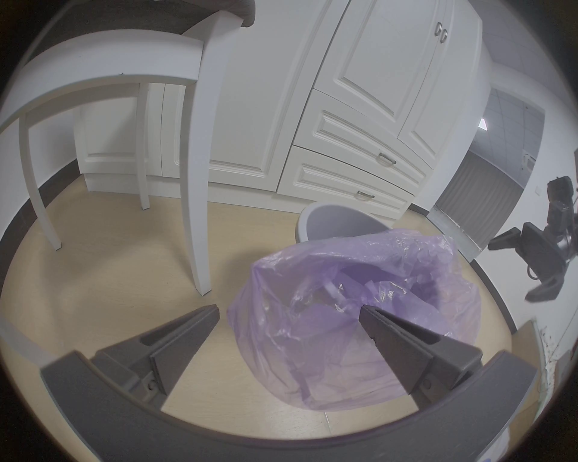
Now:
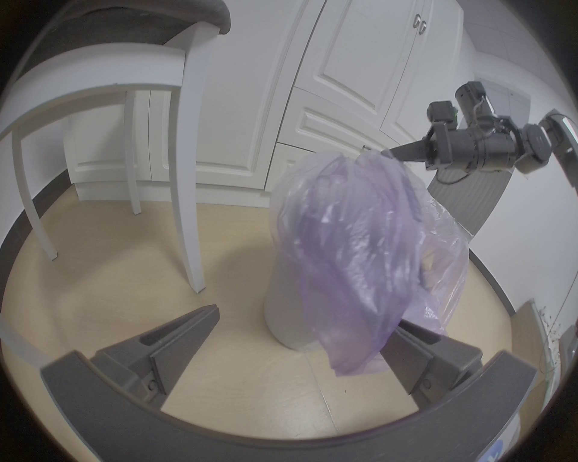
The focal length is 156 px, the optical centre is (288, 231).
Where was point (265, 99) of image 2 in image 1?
[283, 99]
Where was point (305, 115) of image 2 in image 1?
[323, 118]
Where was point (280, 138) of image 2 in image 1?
[295, 140]
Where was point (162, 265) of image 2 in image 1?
[168, 263]
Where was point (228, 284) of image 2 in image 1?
[234, 288]
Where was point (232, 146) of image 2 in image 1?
[247, 146]
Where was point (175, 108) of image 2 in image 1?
[189, 103]
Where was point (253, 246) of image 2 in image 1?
[261, 250]
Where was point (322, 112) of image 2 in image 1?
[340, 117]
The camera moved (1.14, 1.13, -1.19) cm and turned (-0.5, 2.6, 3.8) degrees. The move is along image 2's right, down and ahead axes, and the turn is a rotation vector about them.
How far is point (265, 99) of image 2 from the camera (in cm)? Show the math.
Match in image 1: (283, 99)
Lens distortion: too large to triangulate
Estimated depth ≈ 36.6 cm
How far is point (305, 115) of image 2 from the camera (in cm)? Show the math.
Match in image 1: (323, 118)
Lens distortion: too large to triangulate
Estimated depth ≈ 42.7 cm
